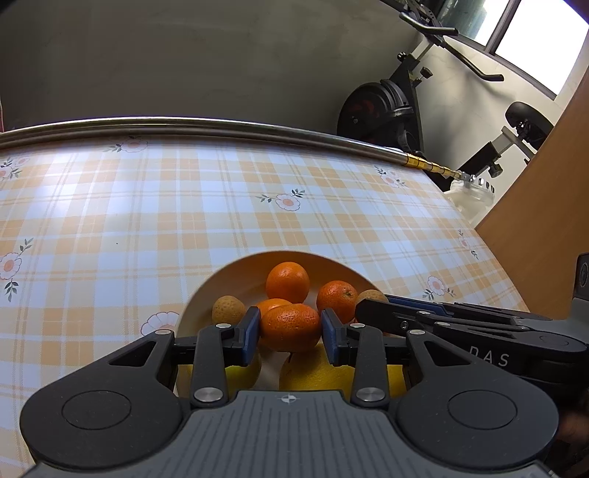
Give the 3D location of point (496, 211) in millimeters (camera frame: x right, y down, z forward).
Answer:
(441, -78, 461)

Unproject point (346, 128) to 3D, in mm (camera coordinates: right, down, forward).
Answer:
(295, -625, 1315)

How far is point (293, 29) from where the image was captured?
1.006 metres

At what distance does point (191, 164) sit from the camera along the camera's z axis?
0.321 m

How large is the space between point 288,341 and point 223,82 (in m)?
1.359

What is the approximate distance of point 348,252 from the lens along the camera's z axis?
0.303 metres

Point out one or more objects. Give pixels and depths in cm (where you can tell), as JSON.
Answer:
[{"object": "exercise bike", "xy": [387, 110], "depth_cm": 106.7}, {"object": "cream bowl", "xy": [228, 274], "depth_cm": 20.7}, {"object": "tabletop", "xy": [147, 221], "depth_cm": 24.3}, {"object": "mandarin", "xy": [291, 327], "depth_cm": 14.0}, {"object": "wooden panel", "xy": [545, 191]}, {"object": "metal pole", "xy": [221, 127], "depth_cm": 37.0}]

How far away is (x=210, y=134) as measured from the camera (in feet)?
1.206

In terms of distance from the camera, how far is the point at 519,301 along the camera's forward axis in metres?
0.368

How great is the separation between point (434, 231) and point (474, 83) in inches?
42.05

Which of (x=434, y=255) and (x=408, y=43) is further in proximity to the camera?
(x=408, y=43)

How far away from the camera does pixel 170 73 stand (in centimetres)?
100.8

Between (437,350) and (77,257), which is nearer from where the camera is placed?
(437,350)

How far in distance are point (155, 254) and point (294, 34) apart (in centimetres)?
131.7

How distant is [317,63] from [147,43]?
2.773 feet

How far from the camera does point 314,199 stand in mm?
347

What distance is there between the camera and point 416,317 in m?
0.141

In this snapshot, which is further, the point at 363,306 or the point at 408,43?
the point at 408,43
